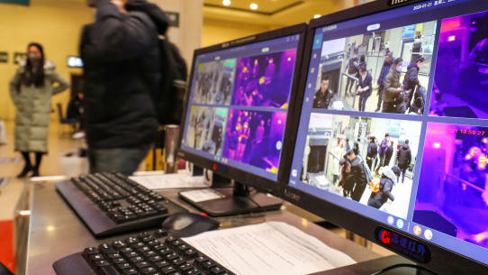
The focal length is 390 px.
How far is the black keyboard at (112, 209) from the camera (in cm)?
98.2
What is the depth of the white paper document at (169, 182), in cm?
138.3
